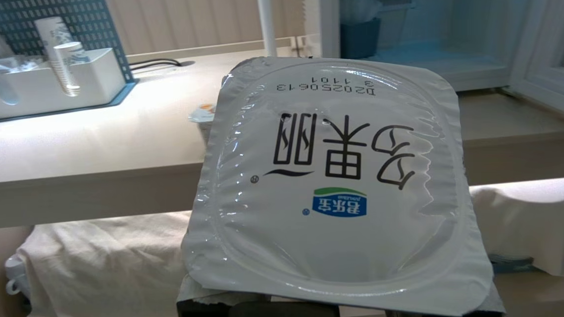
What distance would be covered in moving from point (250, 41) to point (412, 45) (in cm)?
55.0

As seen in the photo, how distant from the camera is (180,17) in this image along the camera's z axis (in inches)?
41.60

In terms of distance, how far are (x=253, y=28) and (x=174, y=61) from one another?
0.914ft

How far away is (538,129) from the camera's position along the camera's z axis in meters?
0.498

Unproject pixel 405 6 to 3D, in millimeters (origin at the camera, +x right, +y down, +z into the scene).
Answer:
(279, -342, 723)

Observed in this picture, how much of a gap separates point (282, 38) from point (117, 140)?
0.670 metres

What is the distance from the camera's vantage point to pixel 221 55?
3.527 ft

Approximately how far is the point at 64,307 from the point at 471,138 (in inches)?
40.31

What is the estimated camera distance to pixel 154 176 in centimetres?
53.0

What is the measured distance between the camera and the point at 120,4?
3.398 feet

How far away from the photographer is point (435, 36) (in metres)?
0.755

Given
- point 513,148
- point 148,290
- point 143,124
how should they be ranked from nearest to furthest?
point 513,148
point 143,124
point 148,290

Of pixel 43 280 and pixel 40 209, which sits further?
pixel 43 280

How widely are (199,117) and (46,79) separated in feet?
1.546

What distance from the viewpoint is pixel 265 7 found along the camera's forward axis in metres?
0.837

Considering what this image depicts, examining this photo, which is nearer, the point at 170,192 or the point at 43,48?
the point at 170,192

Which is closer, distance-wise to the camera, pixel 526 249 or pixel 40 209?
pixel 40 209

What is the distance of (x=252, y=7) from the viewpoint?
1.038 m

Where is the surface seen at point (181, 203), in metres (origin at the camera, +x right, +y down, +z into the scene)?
(-0.173, 0.079, 0.561)

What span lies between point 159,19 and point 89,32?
28.3cm

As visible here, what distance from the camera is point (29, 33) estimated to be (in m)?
0.809

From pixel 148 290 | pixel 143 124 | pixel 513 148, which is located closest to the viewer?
pixel 513 148

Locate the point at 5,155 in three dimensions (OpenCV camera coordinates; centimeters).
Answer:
(-51.7, -0.5, 61.8)
